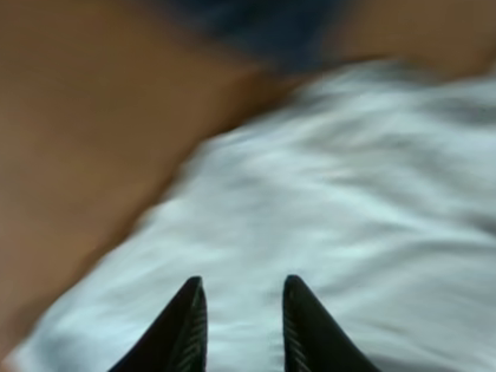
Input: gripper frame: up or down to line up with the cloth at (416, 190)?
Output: down
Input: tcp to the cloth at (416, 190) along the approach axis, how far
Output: ~187 mm
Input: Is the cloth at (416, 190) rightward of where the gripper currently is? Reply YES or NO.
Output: YES
